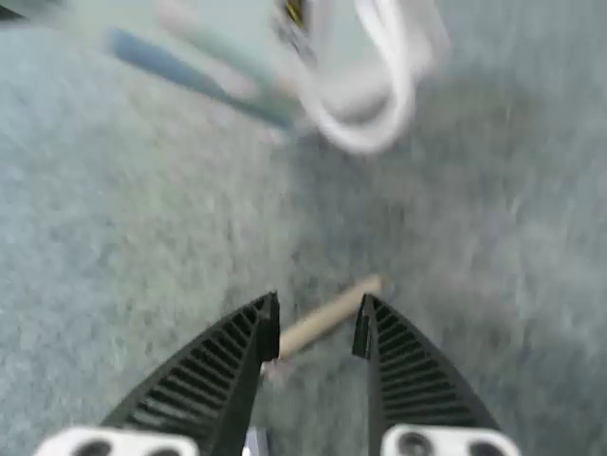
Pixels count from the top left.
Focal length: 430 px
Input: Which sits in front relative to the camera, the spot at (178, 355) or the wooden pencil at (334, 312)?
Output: The spot at (178, 355).
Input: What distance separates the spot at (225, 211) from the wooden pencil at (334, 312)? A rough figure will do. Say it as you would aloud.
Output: Ten centimetres.
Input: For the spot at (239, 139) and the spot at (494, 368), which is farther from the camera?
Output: The spot at (239, 139).
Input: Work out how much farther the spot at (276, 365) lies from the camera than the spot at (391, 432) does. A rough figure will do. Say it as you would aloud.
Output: Fifteen centimetres.
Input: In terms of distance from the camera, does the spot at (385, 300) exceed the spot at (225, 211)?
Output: No.
